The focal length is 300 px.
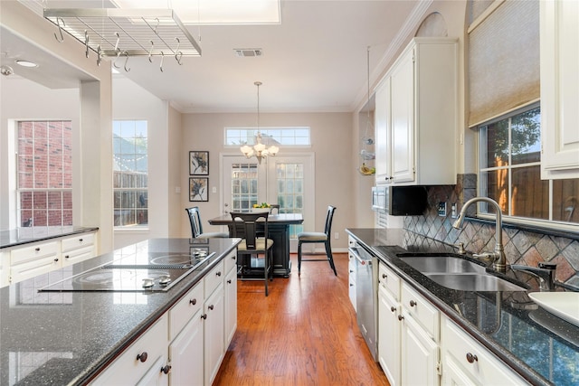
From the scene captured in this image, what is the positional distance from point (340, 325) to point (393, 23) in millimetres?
2965

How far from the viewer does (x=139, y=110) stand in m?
5.43

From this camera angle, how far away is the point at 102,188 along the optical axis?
10.5 ft

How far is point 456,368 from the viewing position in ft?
3.38

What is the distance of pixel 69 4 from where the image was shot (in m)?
2.60

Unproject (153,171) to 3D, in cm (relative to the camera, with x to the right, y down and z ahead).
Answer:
(-251, -40, 544)

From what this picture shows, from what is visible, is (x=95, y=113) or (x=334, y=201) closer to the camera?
(x=95, y=113)

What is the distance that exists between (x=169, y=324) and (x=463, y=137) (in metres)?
2.06

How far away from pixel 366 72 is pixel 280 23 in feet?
5.49

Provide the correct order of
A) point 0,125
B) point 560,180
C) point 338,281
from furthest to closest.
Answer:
point 0,125
point 338,281
point 560,180

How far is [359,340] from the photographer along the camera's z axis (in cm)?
249

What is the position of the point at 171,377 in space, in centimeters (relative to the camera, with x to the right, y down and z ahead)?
(-47, 73, 117)

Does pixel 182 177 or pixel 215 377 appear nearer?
pixel 215 377

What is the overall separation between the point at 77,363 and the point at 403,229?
294cm

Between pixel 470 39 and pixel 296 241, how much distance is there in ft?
15.3

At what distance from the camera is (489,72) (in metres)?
1.78

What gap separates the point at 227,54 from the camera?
3.55 m

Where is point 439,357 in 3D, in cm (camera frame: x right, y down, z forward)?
(59, 65, 116)

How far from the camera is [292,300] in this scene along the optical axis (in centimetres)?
339

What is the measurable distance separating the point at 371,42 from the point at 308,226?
11.6 ft

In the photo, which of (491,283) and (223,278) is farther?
(223,278)

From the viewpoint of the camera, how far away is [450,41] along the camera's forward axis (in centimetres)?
204

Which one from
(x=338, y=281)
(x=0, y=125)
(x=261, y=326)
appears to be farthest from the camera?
(x=0, y=125)
